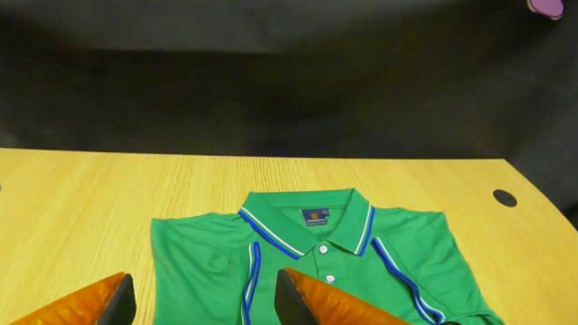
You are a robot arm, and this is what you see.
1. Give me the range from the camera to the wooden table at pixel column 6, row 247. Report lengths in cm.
20.3 cm
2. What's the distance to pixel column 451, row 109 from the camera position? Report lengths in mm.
515 mm
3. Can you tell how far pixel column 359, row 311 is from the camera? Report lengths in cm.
10.8 cm
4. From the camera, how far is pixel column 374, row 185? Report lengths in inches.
17.4 in
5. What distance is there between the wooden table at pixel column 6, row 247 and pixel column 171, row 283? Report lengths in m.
0.208 m
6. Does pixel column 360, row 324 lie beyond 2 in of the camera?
yes
